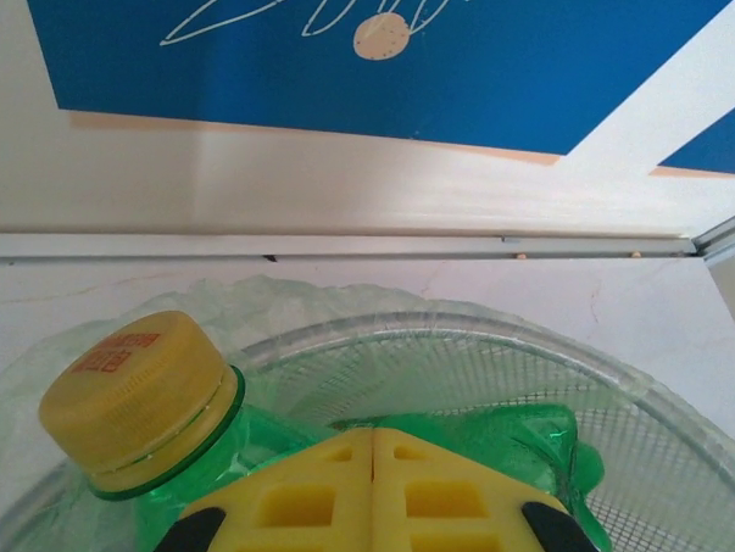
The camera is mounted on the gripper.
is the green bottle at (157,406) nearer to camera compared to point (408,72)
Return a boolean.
true
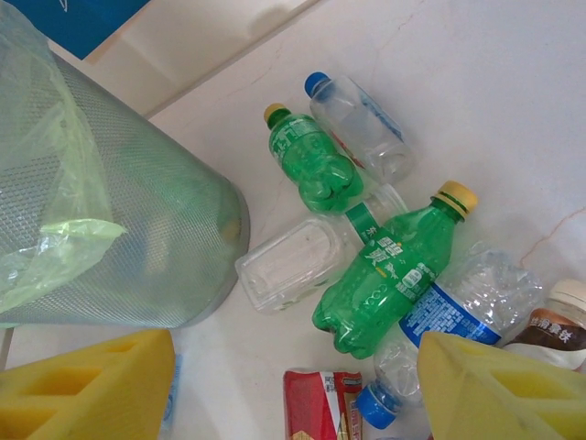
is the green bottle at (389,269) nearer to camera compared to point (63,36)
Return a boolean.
true
